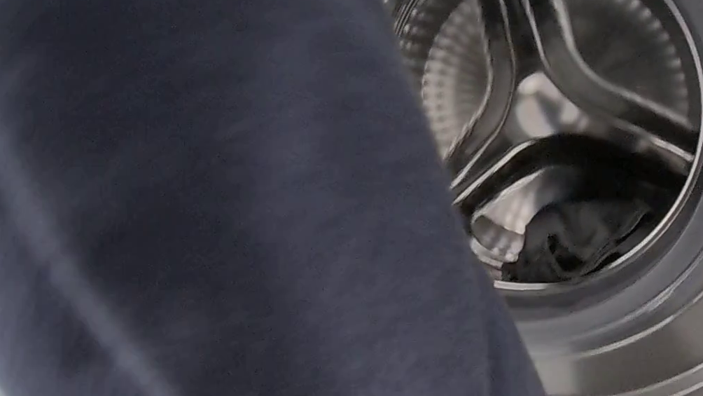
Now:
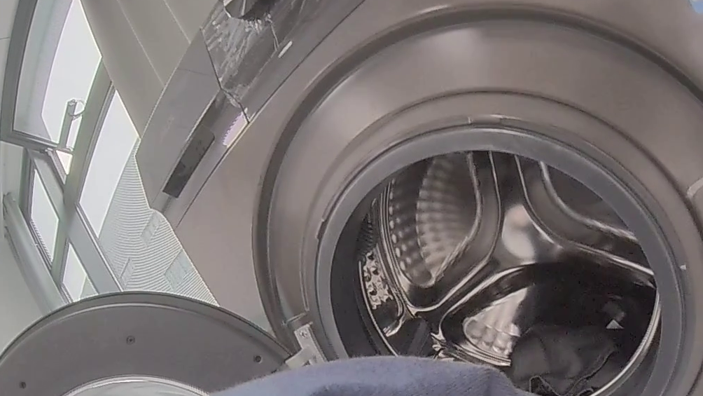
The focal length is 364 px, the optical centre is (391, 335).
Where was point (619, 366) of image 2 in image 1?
[658, 219]
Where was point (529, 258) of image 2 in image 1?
[545, 132]
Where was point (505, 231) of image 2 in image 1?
[518, 104]
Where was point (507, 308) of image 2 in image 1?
[521, 196]
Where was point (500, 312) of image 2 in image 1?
[513, 204]
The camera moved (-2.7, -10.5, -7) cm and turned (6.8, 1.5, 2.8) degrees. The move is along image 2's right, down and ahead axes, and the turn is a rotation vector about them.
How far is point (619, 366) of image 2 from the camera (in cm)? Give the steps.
Match in image 1: (658, 219)
Lens distortion: too large to triangulate
Estimated depth ≈ 34.8 cm
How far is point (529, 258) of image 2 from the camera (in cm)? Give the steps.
Match in image 1: (545, 132)
Lens distortion: too large to triangulate
Estimated depth ≈ 51.7 cm
